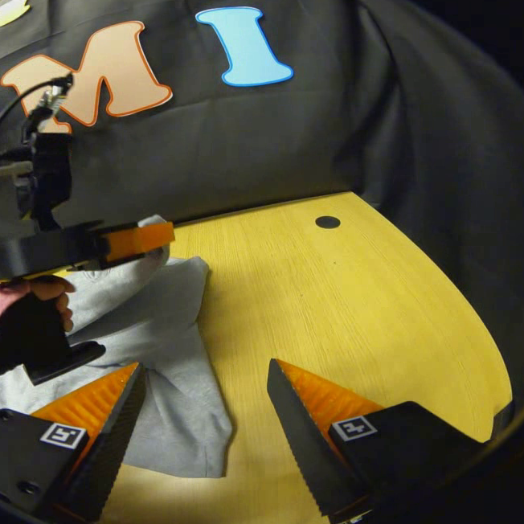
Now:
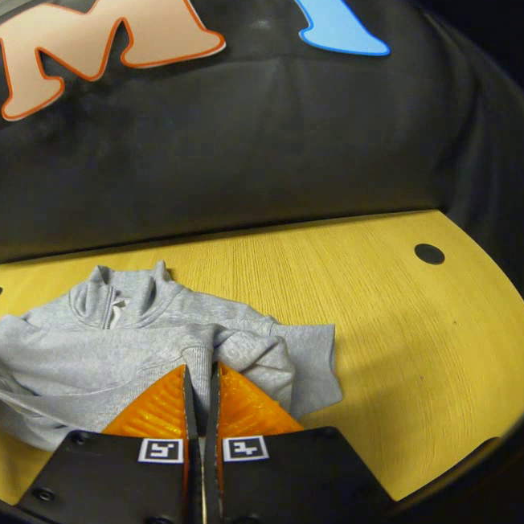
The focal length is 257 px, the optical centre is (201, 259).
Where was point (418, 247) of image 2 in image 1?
[319, 218]
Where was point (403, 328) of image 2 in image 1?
[290, 264]
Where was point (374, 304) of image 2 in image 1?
[272, 253]
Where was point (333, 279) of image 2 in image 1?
[248, 242]
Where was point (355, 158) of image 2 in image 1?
[268, 162]
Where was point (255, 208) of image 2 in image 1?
[201, 204]
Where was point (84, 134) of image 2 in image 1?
[85, 163]
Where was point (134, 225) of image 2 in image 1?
[123, 222]
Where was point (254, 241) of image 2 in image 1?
[202, 225]
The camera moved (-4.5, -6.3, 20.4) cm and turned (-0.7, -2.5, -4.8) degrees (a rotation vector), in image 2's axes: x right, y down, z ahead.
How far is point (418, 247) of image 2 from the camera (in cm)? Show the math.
Match in image 1: (319, 218)
Lens distortion: too large to triangulate
Depth ~ 28.6 cm
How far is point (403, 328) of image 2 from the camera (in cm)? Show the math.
Match in image 1: (290, 264)
Lens distortion: too large to triangulate
Depth ~ 19.8 cm
